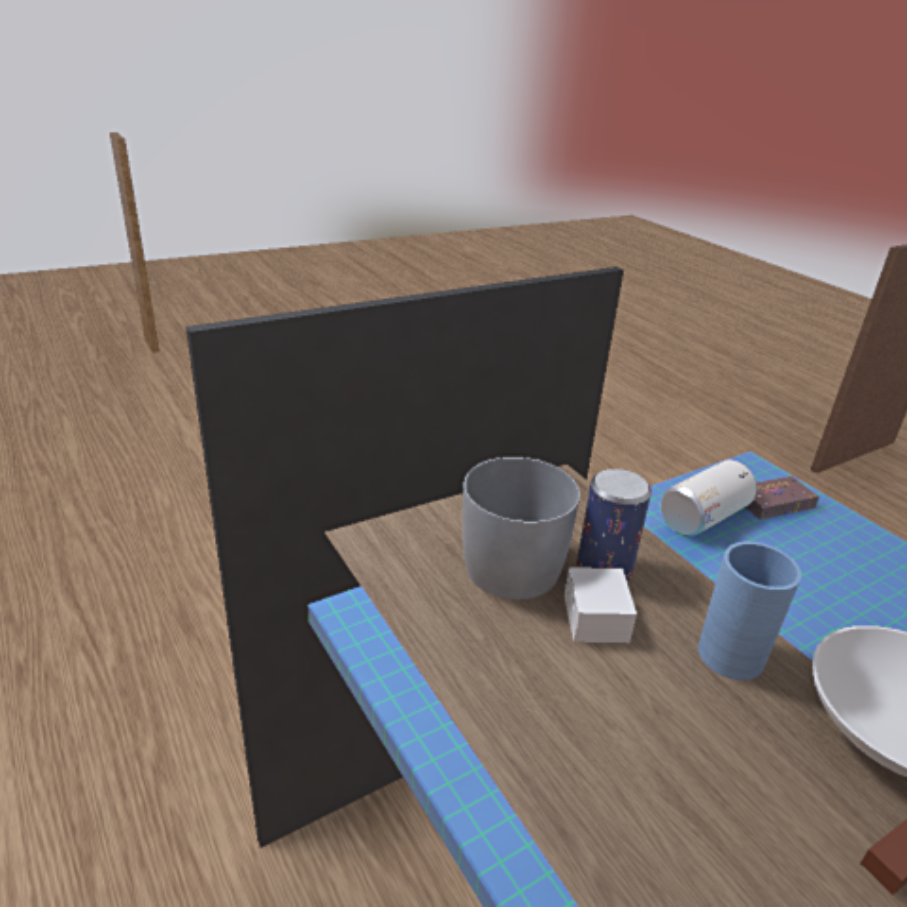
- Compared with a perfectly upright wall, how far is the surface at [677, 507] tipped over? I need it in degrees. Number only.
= 0
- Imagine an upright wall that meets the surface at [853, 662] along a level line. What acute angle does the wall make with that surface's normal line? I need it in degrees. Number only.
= 42
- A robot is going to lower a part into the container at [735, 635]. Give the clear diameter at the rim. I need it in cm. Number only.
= 6.3
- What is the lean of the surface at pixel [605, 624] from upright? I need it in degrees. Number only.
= 0
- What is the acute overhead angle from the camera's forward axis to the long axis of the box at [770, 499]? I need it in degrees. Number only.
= 68
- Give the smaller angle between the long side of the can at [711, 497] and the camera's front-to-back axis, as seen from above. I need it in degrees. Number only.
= 50
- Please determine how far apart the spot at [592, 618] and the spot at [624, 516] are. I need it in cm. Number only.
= 11.4
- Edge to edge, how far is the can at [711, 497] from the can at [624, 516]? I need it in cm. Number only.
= 9.7
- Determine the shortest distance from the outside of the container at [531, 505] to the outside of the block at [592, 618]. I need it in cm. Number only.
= 1.1
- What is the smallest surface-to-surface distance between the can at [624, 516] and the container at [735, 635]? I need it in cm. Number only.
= 10.1
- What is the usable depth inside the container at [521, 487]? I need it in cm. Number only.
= 10.9
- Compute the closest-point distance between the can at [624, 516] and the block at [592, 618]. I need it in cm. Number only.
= 1.3
